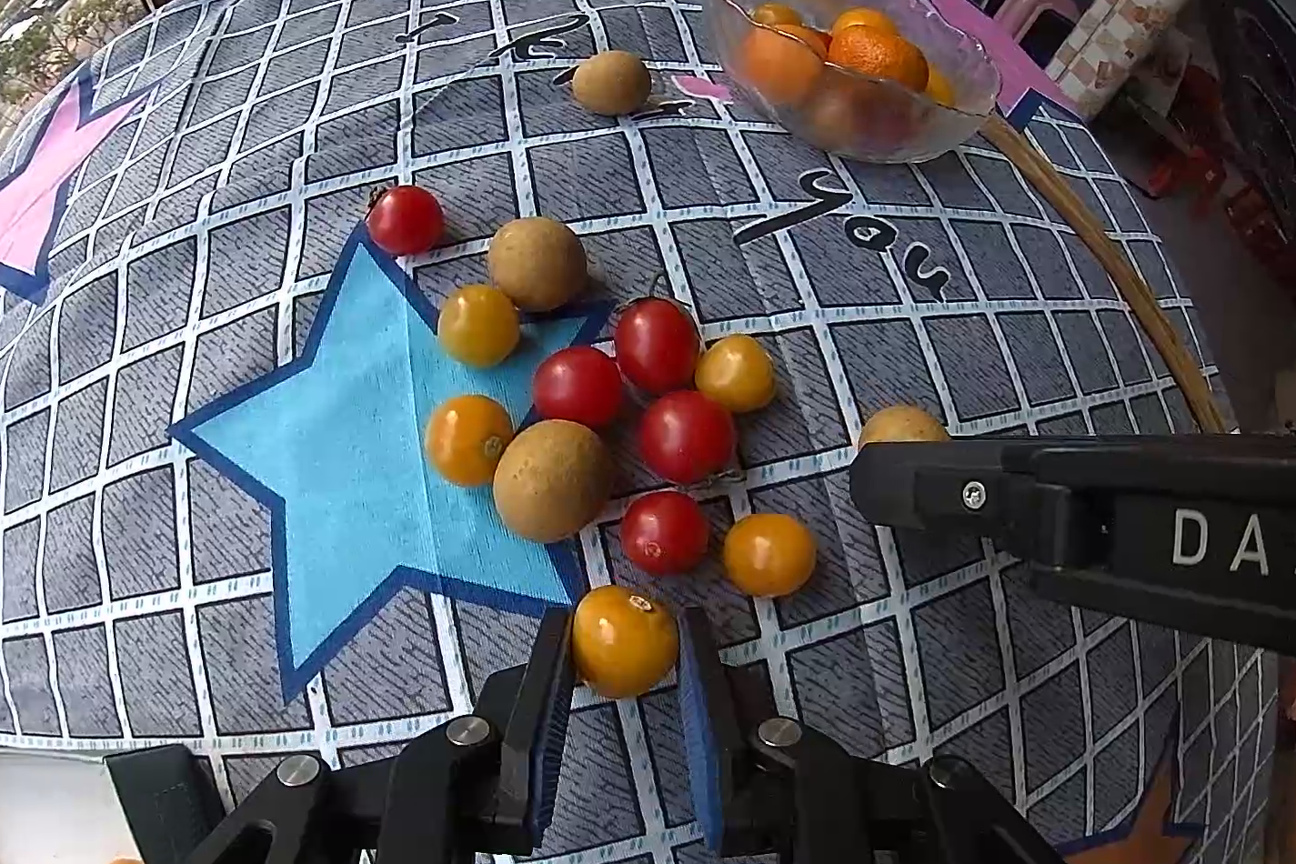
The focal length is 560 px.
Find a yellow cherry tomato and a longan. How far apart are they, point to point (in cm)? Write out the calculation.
Yellow cherry tomato: pixel (623, 639), depth ≈ 11.0 cm
Longan: pixel (900, 427), depth ≈ 12.6 cm
Offset across the image ≈ 8.1 cm
Depth offset = 12.6 - 11.0 = 1.6 cm
Distance = sqrt(offset across the image^2 + depth offset^2) = sqrt(8.1^2 + 1.6^2) = 8.3 cm
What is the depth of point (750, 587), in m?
0.130
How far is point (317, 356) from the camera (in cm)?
14.4
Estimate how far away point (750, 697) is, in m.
0.093
